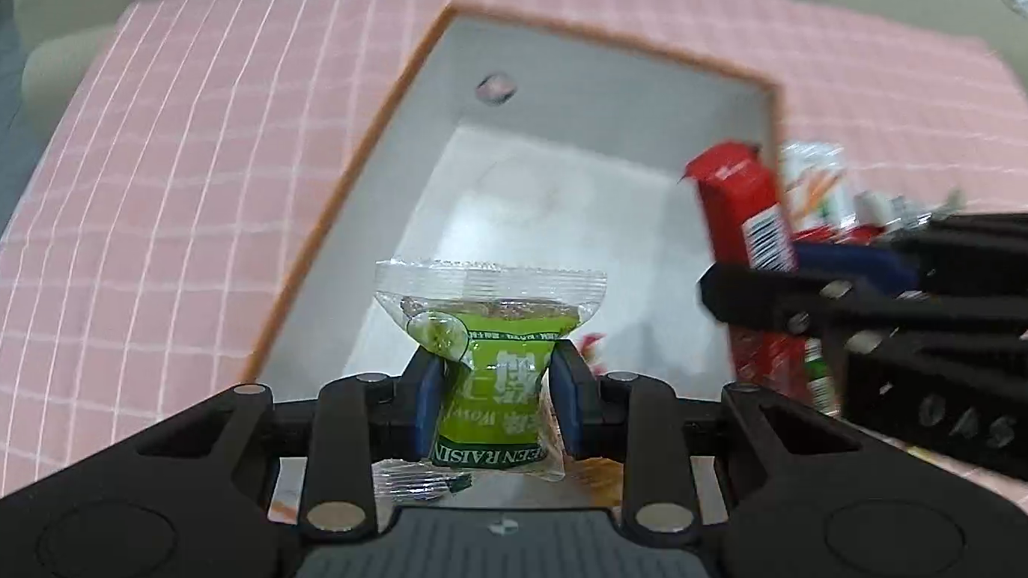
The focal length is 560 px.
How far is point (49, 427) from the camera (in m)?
0.277
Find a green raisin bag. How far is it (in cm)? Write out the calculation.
Location: (497, 321)
Opposite edges: (477, 469), (491, 265)
Apparent size = √((491 − 477)² + (469 − 265)²) = 204 px
Real size ≈ 5.5 cm
Depth = focal length × real size ÷ apparent size = 560 × 5.5 ÷ 204 = 15.1 cm
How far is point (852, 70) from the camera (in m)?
0.480
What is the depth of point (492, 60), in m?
0.354
